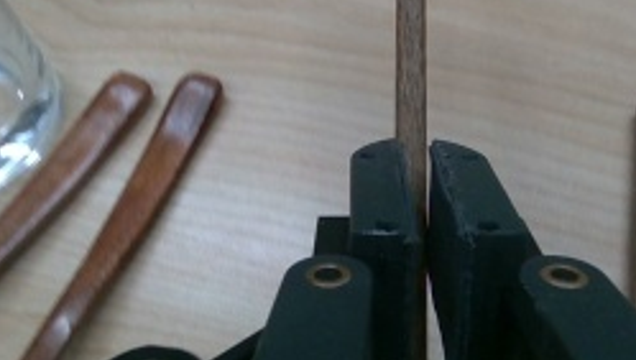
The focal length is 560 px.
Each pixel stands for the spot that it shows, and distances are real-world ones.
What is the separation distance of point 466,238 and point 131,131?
0.447 feet

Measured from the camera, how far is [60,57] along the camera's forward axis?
20.2 centimetres

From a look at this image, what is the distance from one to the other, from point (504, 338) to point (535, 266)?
0.49 inches

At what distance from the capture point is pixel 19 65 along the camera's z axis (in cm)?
18.2

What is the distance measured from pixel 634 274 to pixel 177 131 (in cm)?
13.7

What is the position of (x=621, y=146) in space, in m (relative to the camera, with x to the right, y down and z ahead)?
(0.093, -0.010, 0.161)

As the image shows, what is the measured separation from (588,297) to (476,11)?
0.492ft

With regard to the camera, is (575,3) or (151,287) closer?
(151,287)

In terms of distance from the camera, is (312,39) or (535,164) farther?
(312,39)

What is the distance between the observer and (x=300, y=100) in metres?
0.182

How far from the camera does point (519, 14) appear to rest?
189mm

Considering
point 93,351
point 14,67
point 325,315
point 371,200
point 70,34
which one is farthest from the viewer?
point 70,34

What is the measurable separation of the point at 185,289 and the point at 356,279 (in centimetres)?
9.7

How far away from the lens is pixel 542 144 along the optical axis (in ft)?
0.541

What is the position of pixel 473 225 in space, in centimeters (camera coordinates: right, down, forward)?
(2.2, 0.6, 7.5)

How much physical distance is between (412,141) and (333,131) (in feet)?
0.243

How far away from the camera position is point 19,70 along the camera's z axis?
0.183 m

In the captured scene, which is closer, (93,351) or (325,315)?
(325,315)

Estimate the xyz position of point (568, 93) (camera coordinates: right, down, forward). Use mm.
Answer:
(81, -28, 172)

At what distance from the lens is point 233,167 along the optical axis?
17.3 cm

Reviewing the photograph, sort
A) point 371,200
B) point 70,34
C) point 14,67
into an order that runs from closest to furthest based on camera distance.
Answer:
point 371,200
point 14,67
point 70,34

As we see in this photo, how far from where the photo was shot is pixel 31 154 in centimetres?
18.0

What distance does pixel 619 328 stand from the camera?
5.8 cm
